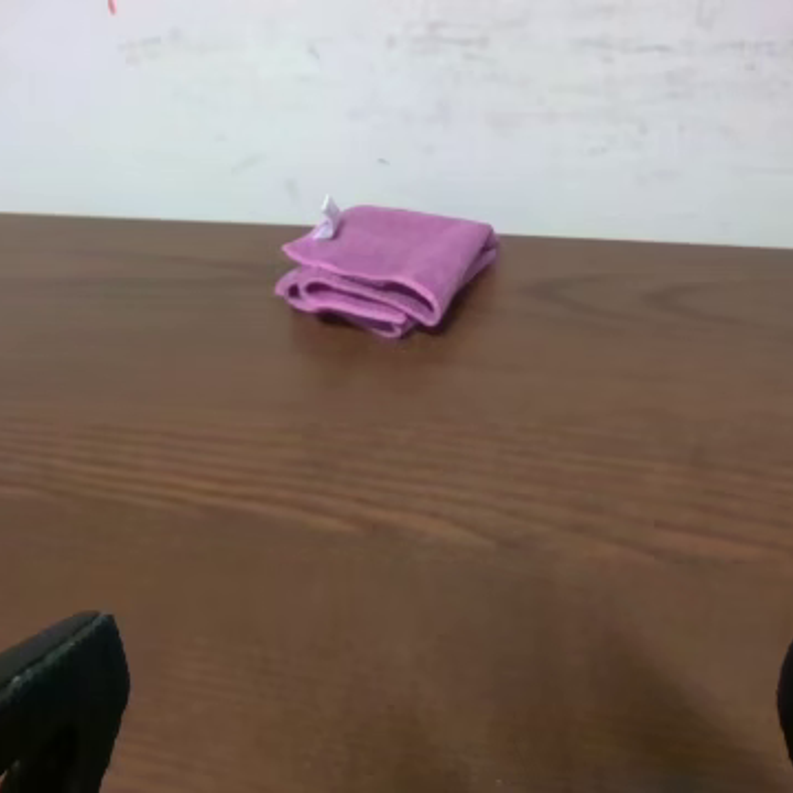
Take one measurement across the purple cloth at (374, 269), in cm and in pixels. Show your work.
Actual size ≈ 11.6 cm
Edge pixels: (290, 256), (464, 284)
Size in pixels = √((464 − 290)² + (284 − 256)²) = 176 px
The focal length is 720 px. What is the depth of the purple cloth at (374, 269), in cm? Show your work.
Distance from the camera = focal length × actual size / size in pixels = 720 × 11.6 / 176 = 47.5 cm
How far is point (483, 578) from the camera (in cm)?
30.7
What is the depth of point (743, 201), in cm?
58.9
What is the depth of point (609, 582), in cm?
30.3
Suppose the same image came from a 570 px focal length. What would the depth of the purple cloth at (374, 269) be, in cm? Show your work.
Distance from the camera = focal length × actual size / size in pixels = 570 × 11.6 / 176 = 37.6 cm
